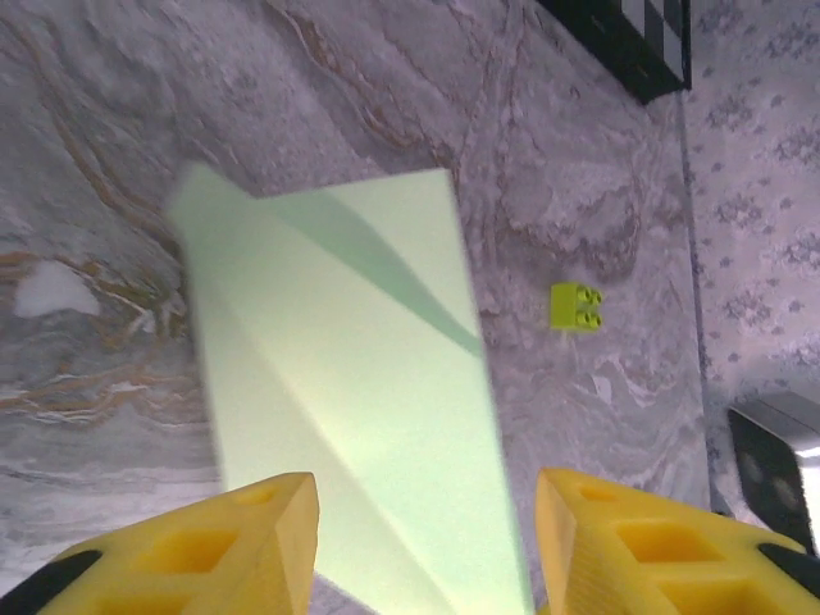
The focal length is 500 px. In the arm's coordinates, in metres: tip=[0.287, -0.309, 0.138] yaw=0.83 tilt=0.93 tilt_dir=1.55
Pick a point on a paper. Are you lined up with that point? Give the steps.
Paper: pixel (346, 385)
Where the gripper would land if lowered straight down: (181, 433)
Offset right in the picture ≈ 0.025 m
Offset up in the picture ≈ 0.019 m
Picture right, in the arm's axes = (cos(yaw), sin(yaw)) = (cos(0.83), sin(0.83)) = (0.675, 0.738)
Picture up, in the arm's axes = (-sin(yaw), cos(yaw)) = (-0.738, 0.675)
Move = offset right × picture right + offset up × picture up = 0.025 × (0.675, 0.738) + 0.019 × (-0.738, 0.675) = (0.003, 0.031) m
New position = tip + move = (0.287, -0.309) + (0.003, 0.031) = (0.290, -0.278) m
Distance to move = √(0.003² + 0.031²) = 0.031 m
Lined up (within 0.02 m)? 0.031 ≥ 0.02, so no
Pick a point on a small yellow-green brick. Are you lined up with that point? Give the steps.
Small yellow-green brick: pixel (578, 306)
Where the gripper would land if lowered straight down: (181, 433)
Offset right in the picture ≈ 0.246 m
Offset up in the picture ≈ 0.063 m
Picture right, in the arm's axes = (cos(yaw), sin(yaw)) = (cos(0.83), sin(0.83)) = (0.675, 0.738)
Picture up, in the arm's axes = (-sin(yaw), cos(yaw)) = (-0.738, 0.675)
Move = offset right × picture right + offset up × picture up = 0.246 × (0.675, 0.738) + 0.063 × (-0.738, 0.675) = (0.120, 0.224) m
New position = tip + move = (0.287, -0.309) + (0.120, 0.224) = (0.407, -0.085) m
Distance to move = √(0.120² + 0.224²) = 0.254 m
Lined up (within 0.02 m)? 0.254 ≥ 0.02, so no
